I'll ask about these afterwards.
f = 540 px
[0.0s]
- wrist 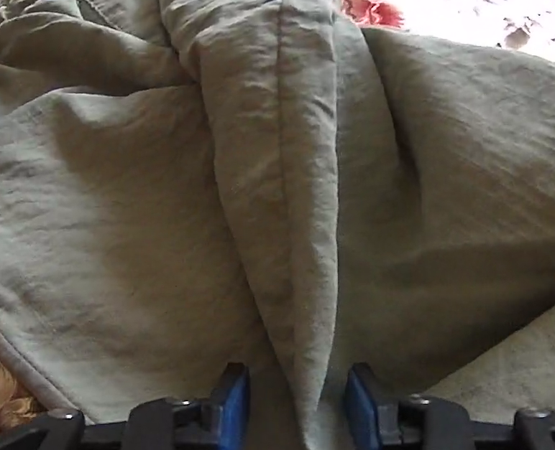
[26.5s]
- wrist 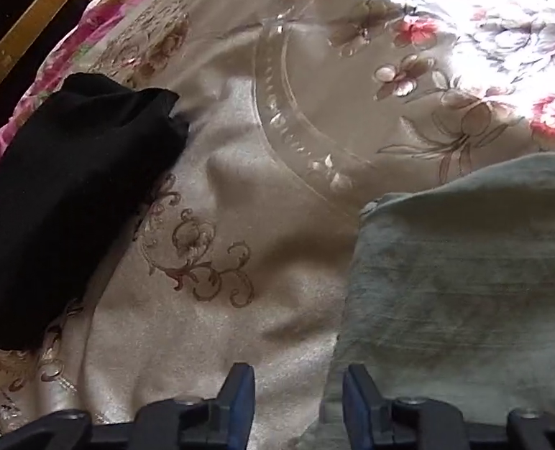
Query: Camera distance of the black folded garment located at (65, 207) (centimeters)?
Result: About 39.1 cm
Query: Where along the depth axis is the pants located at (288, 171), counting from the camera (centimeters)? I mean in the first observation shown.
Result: About 14.5 cm
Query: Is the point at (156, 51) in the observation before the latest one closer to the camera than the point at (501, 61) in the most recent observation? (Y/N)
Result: Y
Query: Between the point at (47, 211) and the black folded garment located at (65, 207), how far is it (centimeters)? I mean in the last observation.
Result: About 1.7 cm
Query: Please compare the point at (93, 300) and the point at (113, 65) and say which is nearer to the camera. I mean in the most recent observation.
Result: The point at (93, 300)
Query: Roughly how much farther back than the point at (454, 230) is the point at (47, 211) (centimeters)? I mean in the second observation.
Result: About 21.8 cm
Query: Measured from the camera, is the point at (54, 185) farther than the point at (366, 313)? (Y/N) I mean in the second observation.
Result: Y
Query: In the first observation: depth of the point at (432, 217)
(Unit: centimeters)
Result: About 13.9 cm
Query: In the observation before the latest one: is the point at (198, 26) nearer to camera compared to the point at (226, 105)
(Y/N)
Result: N
